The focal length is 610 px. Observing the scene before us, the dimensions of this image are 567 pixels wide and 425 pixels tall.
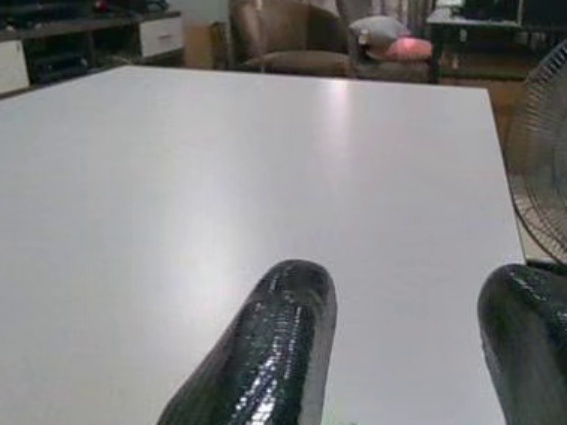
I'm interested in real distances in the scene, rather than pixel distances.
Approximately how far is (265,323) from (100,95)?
3.164ft

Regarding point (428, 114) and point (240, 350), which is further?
point (428, 114)

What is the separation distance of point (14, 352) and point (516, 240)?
0.35 metres

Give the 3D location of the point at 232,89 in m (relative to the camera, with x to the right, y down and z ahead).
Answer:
(-0.079, -0.196, 1.002)

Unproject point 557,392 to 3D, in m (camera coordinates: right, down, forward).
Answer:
(0.031, 0.021, 0.066)

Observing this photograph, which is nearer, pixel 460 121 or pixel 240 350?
pixel 240 350

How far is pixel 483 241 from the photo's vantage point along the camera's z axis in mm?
460

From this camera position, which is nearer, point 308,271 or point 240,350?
point 240,350

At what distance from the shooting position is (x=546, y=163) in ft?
3.16

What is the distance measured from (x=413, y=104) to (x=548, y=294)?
83.5 centimetres

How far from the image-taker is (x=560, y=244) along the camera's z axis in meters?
1.01

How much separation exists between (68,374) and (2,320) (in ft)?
0.26

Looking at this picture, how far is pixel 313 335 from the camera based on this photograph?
0.07 m

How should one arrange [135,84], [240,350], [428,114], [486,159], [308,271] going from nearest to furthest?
1. [240,350]
2. [308,271]
3. [486,159]
4. [428,114]
5. [135,84]

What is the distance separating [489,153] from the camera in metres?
0.67

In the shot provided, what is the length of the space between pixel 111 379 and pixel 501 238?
301 millimetres

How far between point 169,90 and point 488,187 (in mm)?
595

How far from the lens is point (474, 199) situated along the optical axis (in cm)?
53.9

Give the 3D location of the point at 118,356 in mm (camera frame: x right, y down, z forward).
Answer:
(-88, 78, 341)

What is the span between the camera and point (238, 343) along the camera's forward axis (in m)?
0.07

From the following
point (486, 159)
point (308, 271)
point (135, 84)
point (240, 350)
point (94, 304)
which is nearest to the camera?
point (240, 350)

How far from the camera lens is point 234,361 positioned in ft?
0.22

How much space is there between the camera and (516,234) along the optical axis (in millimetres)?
469
